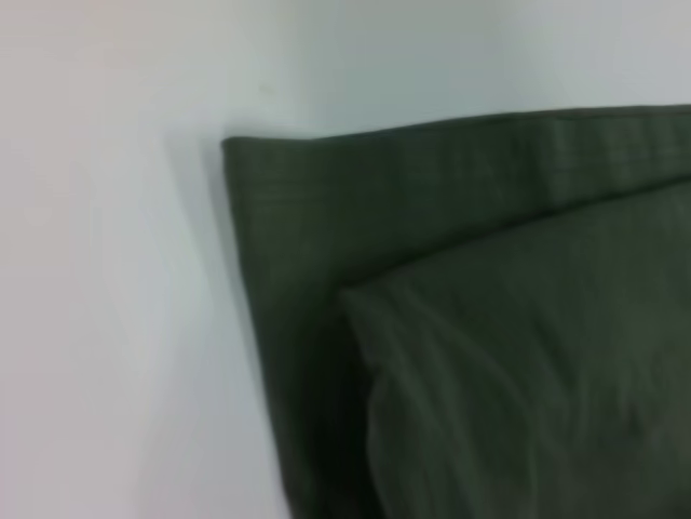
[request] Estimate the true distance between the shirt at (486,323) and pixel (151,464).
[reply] Just about 11.3 cm.
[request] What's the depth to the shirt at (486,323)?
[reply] It's roughly 22.0 cm from the lens.
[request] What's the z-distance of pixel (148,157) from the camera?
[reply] The camera is 19.3 cm from pixel (148,157).
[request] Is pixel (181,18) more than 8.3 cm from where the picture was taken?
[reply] yes
